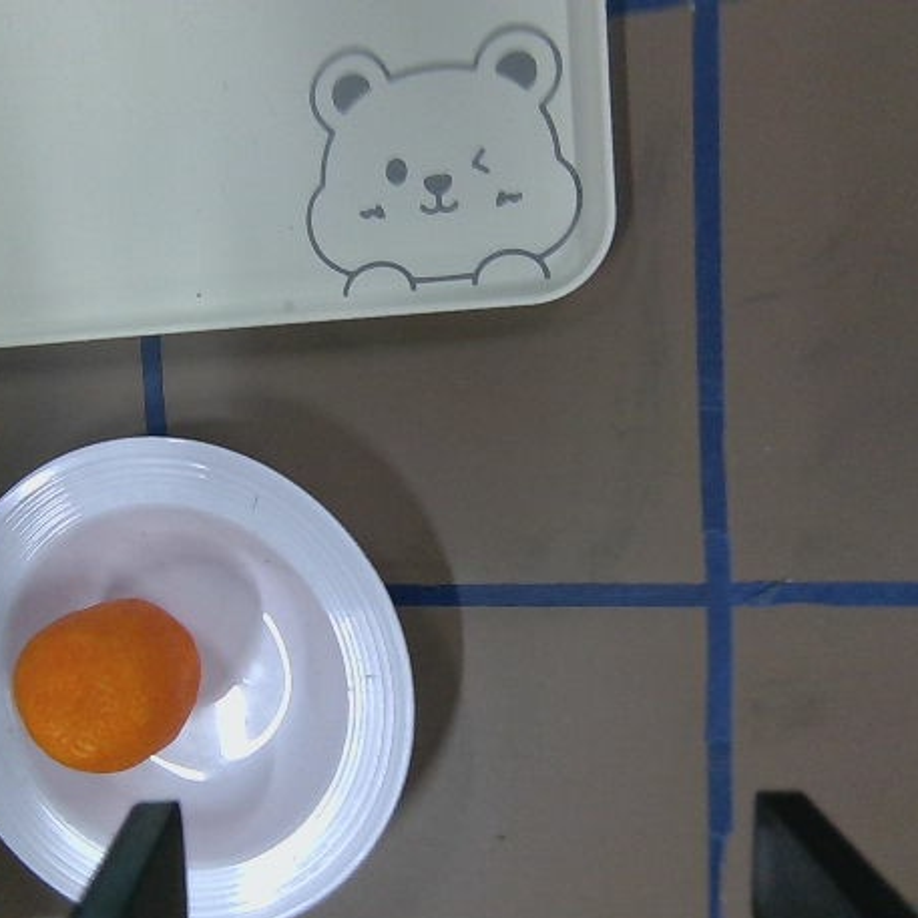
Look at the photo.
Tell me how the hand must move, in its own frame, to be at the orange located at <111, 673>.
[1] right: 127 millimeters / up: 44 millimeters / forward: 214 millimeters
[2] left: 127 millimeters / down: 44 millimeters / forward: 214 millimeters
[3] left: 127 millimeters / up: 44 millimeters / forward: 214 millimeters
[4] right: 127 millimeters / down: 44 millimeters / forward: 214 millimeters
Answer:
2
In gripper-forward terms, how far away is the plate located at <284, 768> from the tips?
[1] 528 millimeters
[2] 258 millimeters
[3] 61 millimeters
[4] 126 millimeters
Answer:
2
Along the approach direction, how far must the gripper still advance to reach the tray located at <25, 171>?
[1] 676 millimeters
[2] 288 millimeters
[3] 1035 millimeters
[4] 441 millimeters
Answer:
2
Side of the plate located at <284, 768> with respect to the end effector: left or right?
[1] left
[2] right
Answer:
1
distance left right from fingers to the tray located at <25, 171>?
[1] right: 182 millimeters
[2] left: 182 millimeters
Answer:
2
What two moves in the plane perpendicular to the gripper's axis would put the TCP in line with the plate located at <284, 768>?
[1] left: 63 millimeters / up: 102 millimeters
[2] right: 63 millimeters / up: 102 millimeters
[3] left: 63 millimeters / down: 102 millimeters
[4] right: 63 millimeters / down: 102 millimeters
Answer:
3
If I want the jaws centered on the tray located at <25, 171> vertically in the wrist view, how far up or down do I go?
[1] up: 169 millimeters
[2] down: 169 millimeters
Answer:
1
